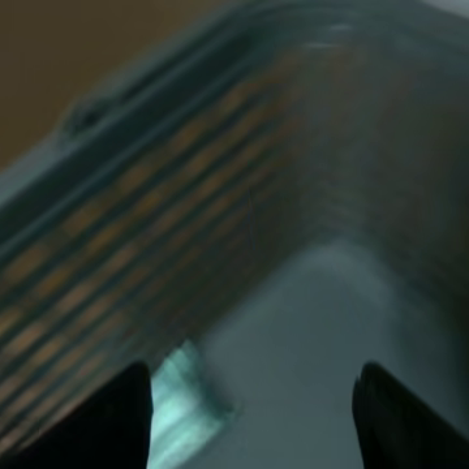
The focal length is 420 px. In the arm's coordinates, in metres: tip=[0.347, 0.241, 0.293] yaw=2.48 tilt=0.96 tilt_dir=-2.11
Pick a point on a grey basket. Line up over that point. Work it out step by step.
Grey basket: at (365, 123)
Going straight down, the gripper lands at: (311, 439)
Error right in the picture ≈ 0.057 m
Error up in the picture ≈ 0.190 m
Picture right, in the arm's axes = (cos(yaw), sin(yaw)) = (cos(2.48), sin(2.48)) = (-0.789, 0.614)
Picture up, in the arm's axes = (-sin(yaw), cos(yaw)) = (-0.614, -0.789)
Move = error right · picture right + error up · picture up = 0.057 · (-0.789, 0.614) + 0.190 · (-0.614, -0.789) = (-0.162, -0.115) m
New position = tip + move = (0.347, 0.241) + (-0.162, -0.115) = (0.185, 0.126) m
Length of the move = √((-0.162)² + (-0.115)²) = 0.199 m
Lined up already (within 0.02 m)? 0.199 ≥ 0.02, so no
